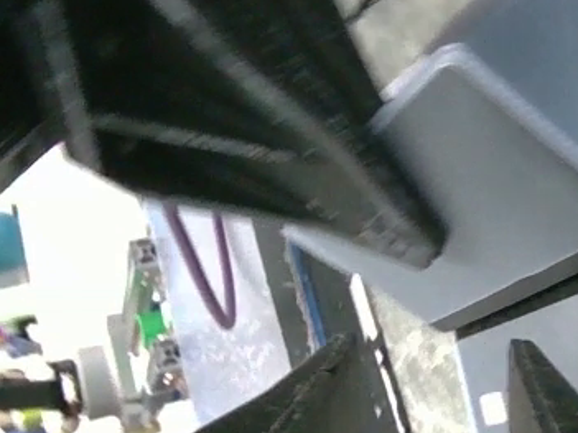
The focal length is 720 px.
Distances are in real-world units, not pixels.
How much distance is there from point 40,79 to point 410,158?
0.08 metres

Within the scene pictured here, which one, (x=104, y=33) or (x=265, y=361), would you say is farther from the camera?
(x=265, y=361)

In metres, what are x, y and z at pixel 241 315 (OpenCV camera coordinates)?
(-0.032, 0.070, 0.521)

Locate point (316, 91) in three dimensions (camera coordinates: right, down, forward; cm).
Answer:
(0.6, -2.4, 14.5)

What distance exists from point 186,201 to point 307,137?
0.04 m

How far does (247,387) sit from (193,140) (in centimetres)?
39.5

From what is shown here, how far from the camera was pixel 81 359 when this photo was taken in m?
1.06

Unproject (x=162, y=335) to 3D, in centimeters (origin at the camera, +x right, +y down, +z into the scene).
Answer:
(-13.3, 13.0, 82.4)

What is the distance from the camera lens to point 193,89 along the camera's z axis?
15.9cm

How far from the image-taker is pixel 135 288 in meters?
0.90

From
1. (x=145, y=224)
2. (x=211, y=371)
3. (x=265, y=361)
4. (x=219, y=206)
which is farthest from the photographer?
(x=145, y=224)

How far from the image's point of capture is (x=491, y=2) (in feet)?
0.56

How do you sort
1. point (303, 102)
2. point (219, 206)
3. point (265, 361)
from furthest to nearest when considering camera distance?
point (265, 361) > point (219, 206) > point (303, 102)

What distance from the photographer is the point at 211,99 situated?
159 millimetres

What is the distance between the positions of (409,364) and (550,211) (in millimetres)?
151

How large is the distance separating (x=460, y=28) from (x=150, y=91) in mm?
76

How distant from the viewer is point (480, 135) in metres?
0.14

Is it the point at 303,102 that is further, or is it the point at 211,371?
the point at 211,371

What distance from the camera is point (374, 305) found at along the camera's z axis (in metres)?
0.31

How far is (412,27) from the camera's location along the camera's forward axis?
25.1cm

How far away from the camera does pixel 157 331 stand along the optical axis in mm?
906

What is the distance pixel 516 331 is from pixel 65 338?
8.463 ft

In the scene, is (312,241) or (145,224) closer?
(312,241)
